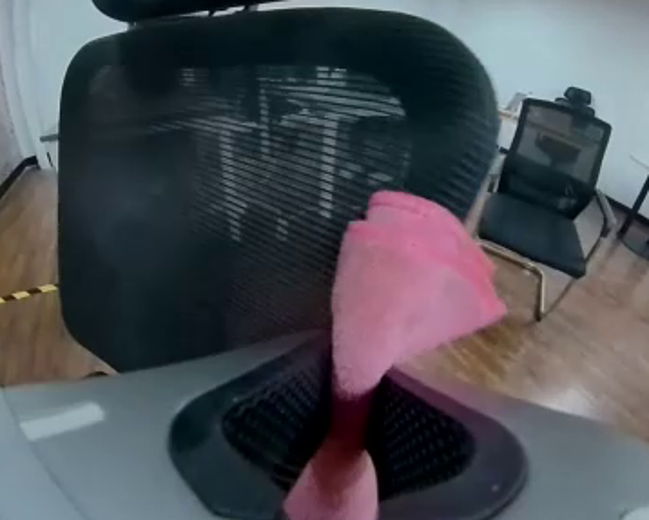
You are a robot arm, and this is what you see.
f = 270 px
| the point at 584,26 depth estimate | 1.60m |
| the point at 590,51 depth estimate | 1.71m |
| the point at 359,401 depth estimate | 0.10m |
| the point at 553,171 depth estimate | 1.06m |
| the point at 325,392 depth estimate | 0.10m |
| the point at 519,84 depth estimate | 2.59m |
